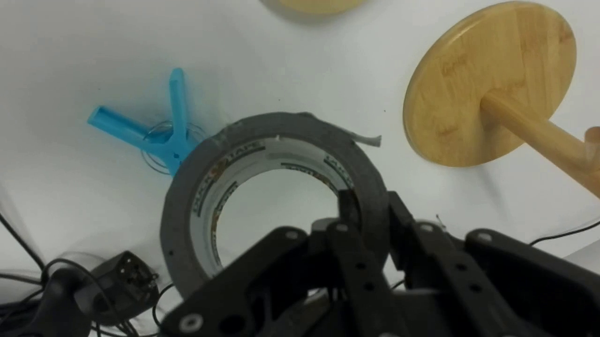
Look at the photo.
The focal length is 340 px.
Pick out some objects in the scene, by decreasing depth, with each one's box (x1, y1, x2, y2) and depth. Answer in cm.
1. yellow round object: [403, 1, 576, 167]; 30.6 cm
2. blue plastic clamp: [88, 68, 203, 176]; 28.7 cm

